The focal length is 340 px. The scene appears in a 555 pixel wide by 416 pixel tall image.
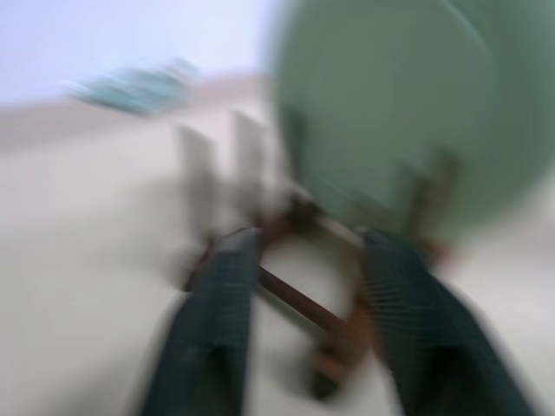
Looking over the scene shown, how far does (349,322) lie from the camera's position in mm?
157

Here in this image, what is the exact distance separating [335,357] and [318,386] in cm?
1.5

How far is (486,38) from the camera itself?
150 millimetres

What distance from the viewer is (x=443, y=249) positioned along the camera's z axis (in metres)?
0.216

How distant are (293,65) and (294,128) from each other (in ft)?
0.132

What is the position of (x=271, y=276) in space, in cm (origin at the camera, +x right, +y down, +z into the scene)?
(-0.4, 3.7, 18.9)

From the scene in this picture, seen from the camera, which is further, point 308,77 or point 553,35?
point 308,77

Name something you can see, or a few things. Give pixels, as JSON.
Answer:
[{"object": "green plate", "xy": [390, 113]}]

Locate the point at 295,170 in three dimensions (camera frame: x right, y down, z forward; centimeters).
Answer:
(1.2, -3.0, 25.0)

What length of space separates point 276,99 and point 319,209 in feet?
0.287

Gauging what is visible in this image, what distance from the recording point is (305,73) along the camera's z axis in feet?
0.699

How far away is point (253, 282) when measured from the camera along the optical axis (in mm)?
79

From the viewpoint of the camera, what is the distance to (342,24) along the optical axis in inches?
7.45

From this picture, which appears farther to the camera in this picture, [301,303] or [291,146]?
[291,146]

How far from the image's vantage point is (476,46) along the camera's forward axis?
0.154m

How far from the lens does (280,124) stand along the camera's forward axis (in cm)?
24.1

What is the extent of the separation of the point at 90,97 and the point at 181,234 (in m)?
0.436

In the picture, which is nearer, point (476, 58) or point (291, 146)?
point (476, 58)
